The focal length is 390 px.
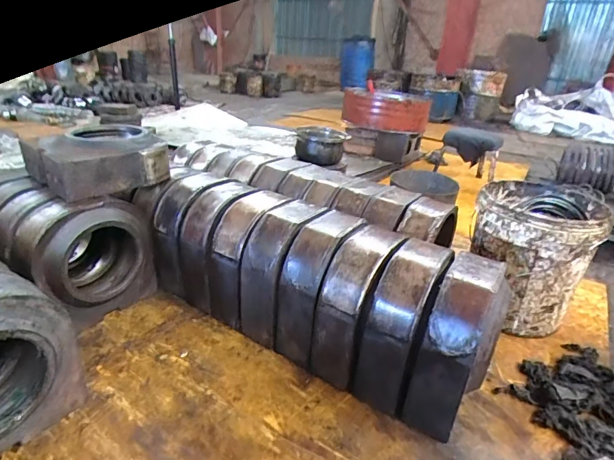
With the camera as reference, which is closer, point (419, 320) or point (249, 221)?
point (419, 320)

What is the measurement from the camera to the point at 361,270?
76.0 cm

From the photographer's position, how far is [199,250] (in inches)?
37.95

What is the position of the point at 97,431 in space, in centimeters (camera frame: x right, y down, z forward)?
(-38.3, 36.9, 72.2)

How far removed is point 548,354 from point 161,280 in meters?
1.045

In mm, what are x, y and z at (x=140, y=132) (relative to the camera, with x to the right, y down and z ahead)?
(-452, -265, 1069)

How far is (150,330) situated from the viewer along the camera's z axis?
37.89 inches

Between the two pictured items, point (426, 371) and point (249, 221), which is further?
point (249, 221)

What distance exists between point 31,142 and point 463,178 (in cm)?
212.0

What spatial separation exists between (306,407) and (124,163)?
69.5cm

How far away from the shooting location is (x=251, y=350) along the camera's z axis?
93.5 cm

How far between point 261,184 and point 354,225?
41.8cm

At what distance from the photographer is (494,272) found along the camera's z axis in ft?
2.413

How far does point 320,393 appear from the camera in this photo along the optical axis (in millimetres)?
838

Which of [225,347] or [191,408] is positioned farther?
[225,347]

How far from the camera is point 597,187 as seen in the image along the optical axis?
2.271 m

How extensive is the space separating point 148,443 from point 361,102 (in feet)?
7.481

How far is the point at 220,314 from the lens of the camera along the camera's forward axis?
1.006 meters

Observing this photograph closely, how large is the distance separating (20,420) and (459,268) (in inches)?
31.57

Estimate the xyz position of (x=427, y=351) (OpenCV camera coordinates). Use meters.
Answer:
(0.218, 0.220, 0.712)

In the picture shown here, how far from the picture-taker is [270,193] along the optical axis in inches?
41.08

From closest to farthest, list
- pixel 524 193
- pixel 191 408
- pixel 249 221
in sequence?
pixel 191 408, pixel 249 221, pixel 524 193

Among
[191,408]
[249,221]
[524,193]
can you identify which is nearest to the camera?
[191,408]
